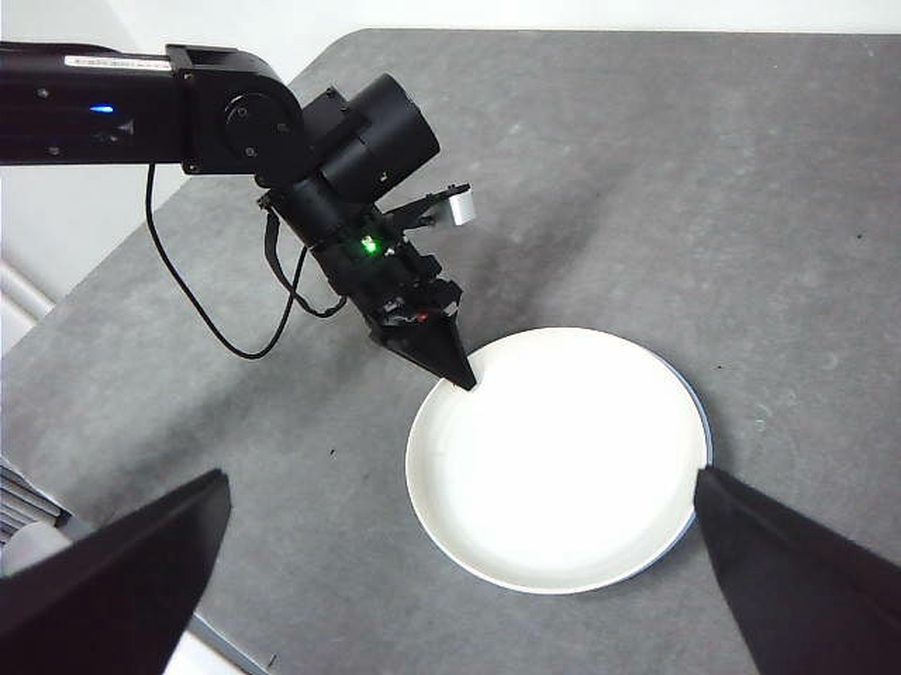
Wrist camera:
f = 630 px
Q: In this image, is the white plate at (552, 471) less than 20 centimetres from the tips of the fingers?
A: No.
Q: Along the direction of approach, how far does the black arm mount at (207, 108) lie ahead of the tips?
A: 26.1 centimetres.
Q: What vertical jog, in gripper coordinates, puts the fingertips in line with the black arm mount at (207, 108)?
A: 6.2 centimetres up.
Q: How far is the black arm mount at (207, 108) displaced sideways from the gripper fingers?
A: 13.7 centimetres to the left.
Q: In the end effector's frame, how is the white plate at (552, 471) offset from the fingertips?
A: 6.4 centimetres to the right; 18.0 centimetres down; 27.8 centimetres forward.
